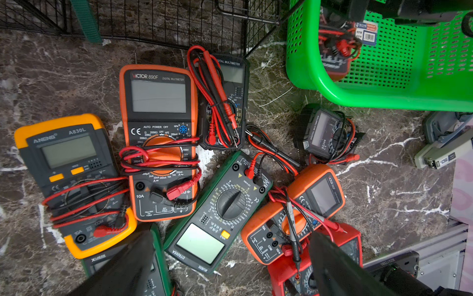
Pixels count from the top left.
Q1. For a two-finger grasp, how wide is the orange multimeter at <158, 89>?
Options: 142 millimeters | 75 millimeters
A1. 75 millimeters

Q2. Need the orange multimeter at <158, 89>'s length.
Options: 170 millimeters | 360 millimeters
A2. 170 millimeters

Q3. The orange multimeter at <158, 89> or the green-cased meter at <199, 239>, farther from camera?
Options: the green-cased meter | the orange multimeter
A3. the green-cased meter

